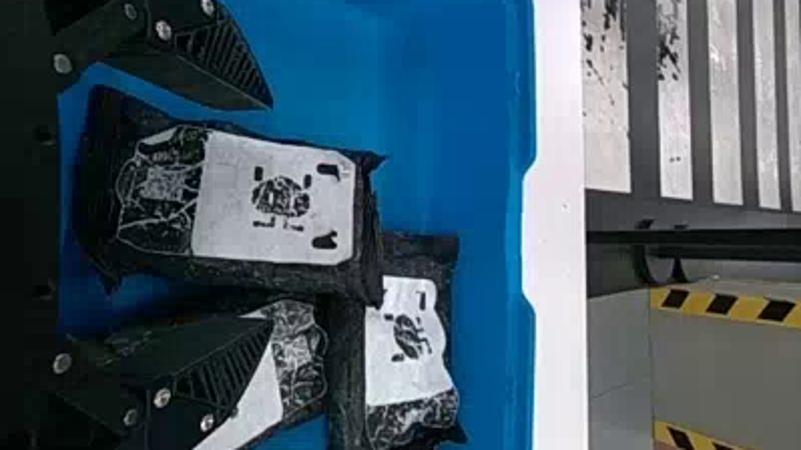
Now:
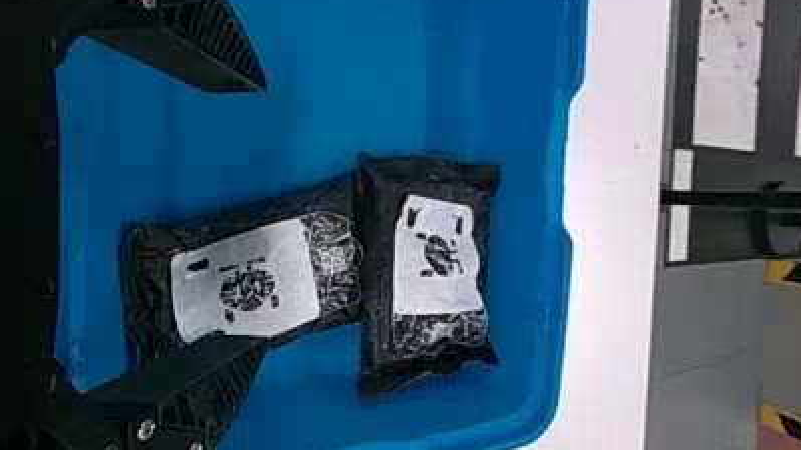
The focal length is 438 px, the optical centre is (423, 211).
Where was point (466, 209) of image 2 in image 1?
[429, 284]
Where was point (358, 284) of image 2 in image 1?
[323, 375]
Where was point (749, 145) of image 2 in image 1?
[627, 188]
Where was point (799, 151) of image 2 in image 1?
[664, 193]
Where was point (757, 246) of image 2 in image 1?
[641, 276]
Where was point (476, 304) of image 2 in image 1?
[447, 383]
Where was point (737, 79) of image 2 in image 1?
[613, 131]
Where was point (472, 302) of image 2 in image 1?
[443, 381]
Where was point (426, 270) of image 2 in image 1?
[398, 354]
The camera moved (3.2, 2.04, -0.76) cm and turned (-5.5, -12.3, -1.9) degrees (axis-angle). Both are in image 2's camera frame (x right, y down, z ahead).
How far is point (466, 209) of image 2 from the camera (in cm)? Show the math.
Match in image 1: (429, 284)
Lens distortion: small
Without the rotation = (429, 284) rotated by (5.5, 12.3, 1.9) degrees = (522, 244)
Parallax in x = 522 - 466 = 56 px
Pixels from centre = 522 - 423 = 99 px
Depth = (focal length * move right - pixels from centre * move ahead) / parallax = (438 * 3.2 - 99 * (-0.76)) / 56 = (1401.6 - (-75.24)) / 56 = 1476.84 / 56 = 26.4 cm
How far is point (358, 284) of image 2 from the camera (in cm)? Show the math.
Match in image 1: (323, 375)
Lens distortion: small
Without the rotation = (323, 375) rotated by (5.5, 12.3, 1.9) degrees = (416, 323)
Parallax in x = 416 - 358 = 58 px
Pixels from centre = 416 - 423 = -7 px
Depth = (focal length * move right - pixels from centre * move ahead) / parallax = (438 * 3.2 - (-7) * (-0.76)) / 58 = (1401.6 - 5.32) / 58 = 1396.28 / 58 = 24.1 cm
